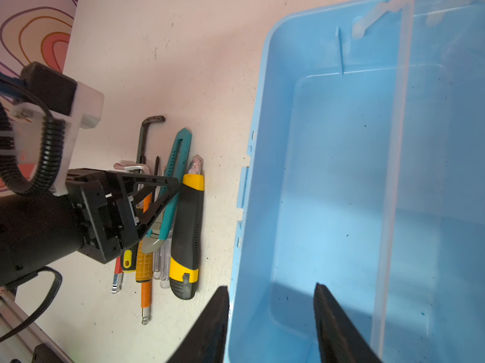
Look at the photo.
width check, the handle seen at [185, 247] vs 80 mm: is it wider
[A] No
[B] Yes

A

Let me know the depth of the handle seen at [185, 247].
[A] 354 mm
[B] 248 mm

B

